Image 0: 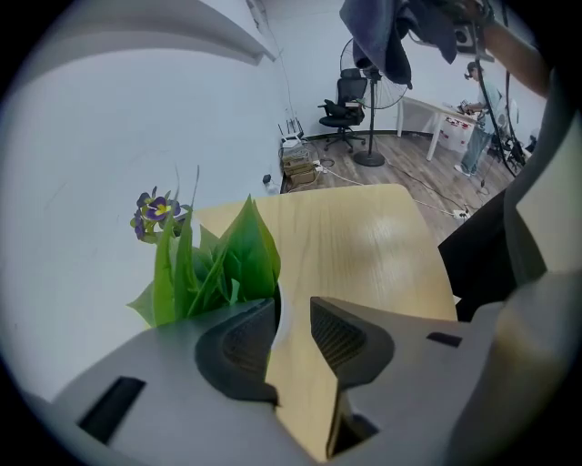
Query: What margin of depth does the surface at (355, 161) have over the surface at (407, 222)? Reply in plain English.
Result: 4.4 feet farther.
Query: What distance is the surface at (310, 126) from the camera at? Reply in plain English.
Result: Approximately 6.3 feet.
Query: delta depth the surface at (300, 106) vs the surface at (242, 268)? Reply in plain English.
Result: Around 5.2 feet deeper.
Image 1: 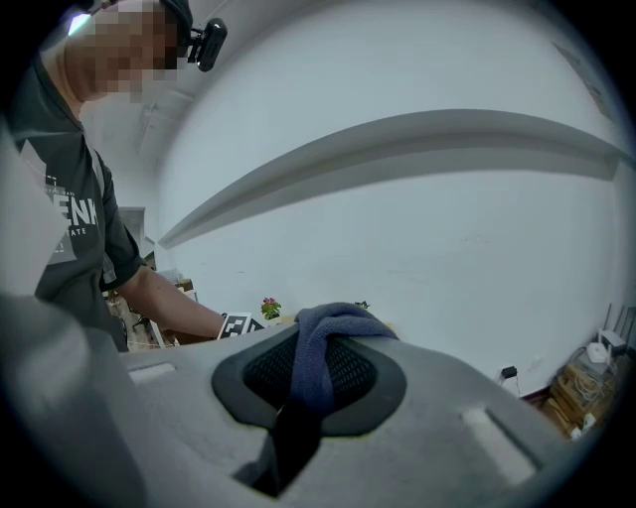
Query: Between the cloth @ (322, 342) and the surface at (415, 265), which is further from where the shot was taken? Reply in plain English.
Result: That would be the surface at (415, 265).
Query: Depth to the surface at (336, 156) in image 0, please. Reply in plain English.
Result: Somewhere near 5.6 feet.
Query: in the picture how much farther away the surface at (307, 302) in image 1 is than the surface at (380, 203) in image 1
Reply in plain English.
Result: 0.7 feet farther.
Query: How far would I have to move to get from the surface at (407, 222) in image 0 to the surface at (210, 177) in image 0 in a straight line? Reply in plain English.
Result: Straight line: 2.1 feet.
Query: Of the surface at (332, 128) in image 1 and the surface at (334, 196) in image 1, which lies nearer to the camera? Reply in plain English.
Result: Going with the surface at (332, 128) in image 1.
